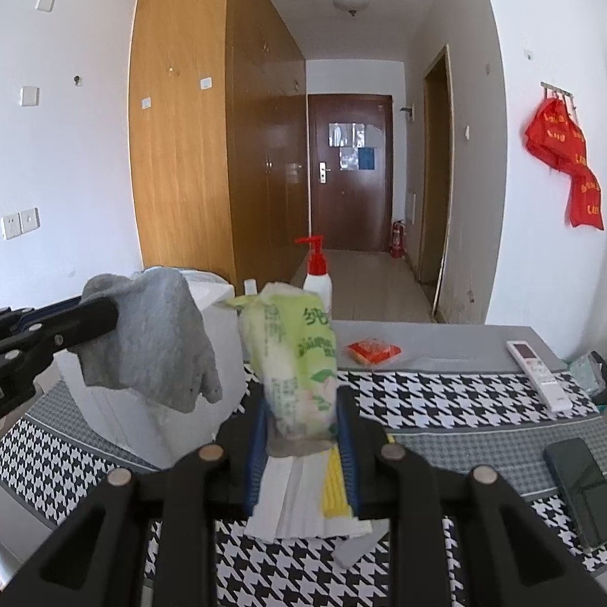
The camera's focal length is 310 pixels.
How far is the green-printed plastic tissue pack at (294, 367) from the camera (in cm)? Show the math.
Real size ~ 3.3 cm
Opposite edges: (258, 377), (336, 356)
Apparent size = sqrt((336 - 258)**2 + (377 - 356)**2) = 81 px
Depth = focal length * real size / apparent size = 310 * 3.3 / 81 = 12.6 cm
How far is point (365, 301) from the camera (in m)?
2.517
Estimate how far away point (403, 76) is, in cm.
281.2
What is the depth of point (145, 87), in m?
1.161
